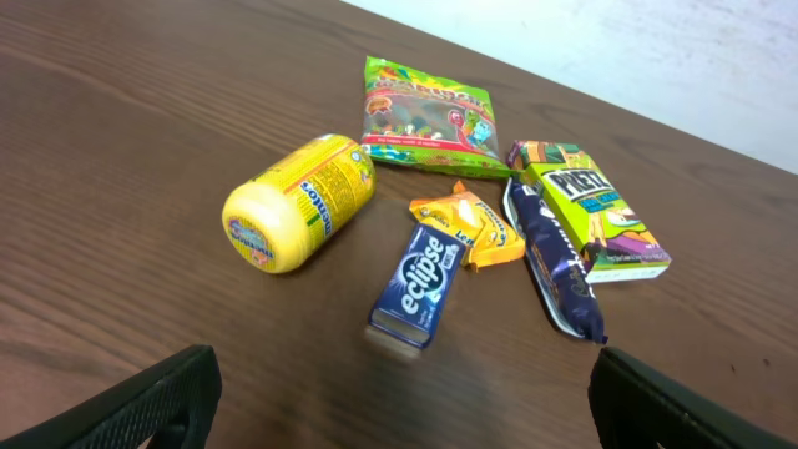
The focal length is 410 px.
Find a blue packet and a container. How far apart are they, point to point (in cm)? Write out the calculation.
Blue packet: pixel (408, 306), depth ≈ 23.6 cm
Container: pixel (289, 207), depth ≈ 22.2 cm
Difference in the image plane ≈ 8.6 cm
Depth difference = 23.6 - 22.2 = 1.4 cm
Straight-line distance = sqrt(difference in the image plane^2 + depth difference^2) = sqrt(8.6^2 + 1.4^2) = 8.7 cm
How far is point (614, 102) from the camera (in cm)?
59.2
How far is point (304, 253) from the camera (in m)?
0.235
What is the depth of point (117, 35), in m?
0.382
